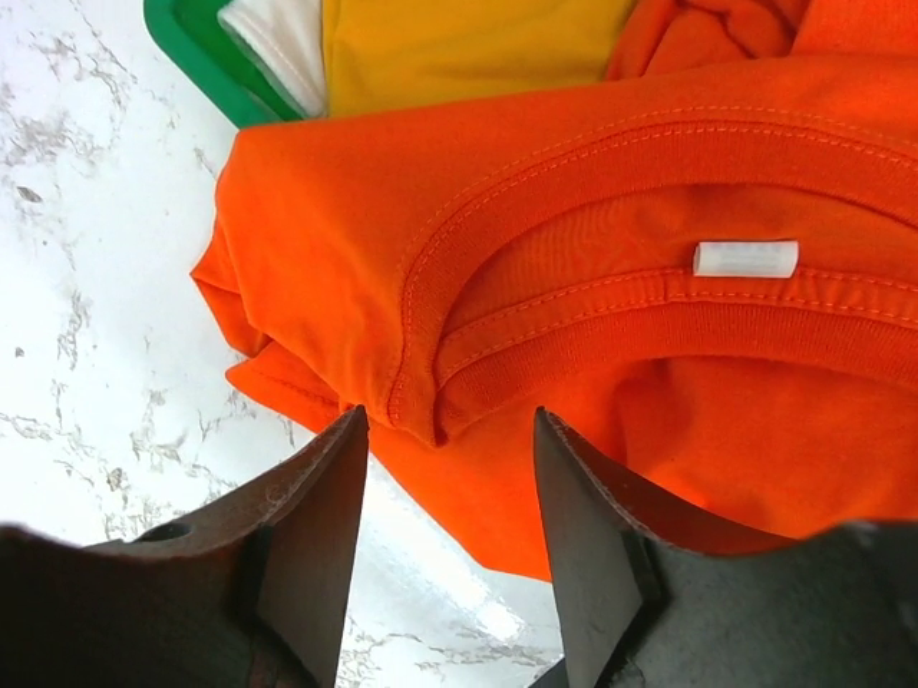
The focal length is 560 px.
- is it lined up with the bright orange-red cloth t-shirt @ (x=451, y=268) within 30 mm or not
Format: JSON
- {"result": true}
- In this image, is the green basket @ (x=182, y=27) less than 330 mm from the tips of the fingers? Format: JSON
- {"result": true}
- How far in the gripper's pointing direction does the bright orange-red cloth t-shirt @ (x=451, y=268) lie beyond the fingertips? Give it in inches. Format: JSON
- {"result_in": 1.7}
